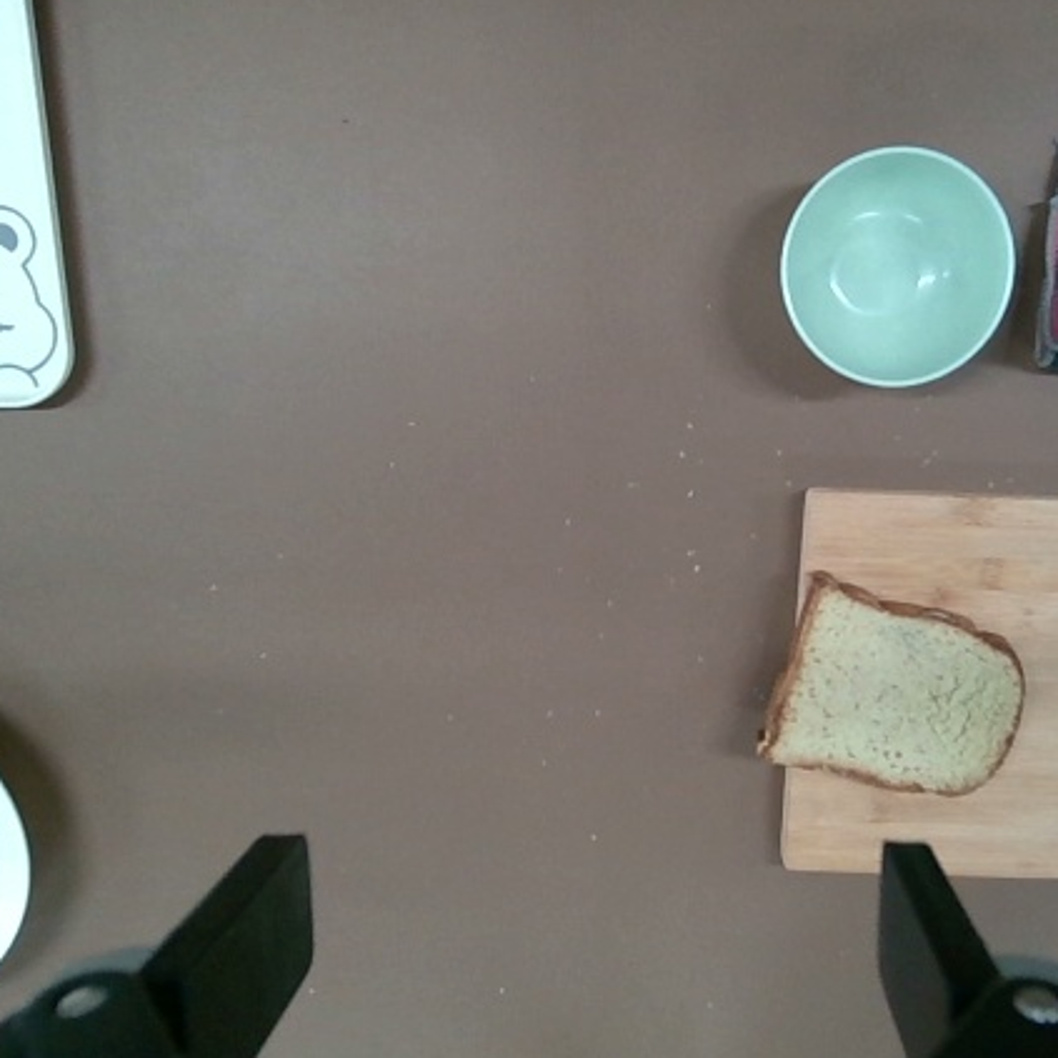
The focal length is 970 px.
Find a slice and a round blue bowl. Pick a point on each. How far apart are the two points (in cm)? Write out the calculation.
Slice: at (899, 696), depth ≈ 56.1 cm
Round blue bowl: at (899, 238), depth ≈ 52.7 cm
Offset in the image plane ≈ 25.6 cm
Depth offset = 56.1 - 52.7 = 3.4 cm
Straight-line distance = sqrt(offset in the image plane^2 + depth offset^2) = sqrt(25.6^2 + 3.4^2) = 25.8 cm
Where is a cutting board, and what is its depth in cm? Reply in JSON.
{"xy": [1044, 571], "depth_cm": 56.6}
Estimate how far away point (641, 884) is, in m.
0.616
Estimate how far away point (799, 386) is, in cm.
56.0
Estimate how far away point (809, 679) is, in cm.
55.9
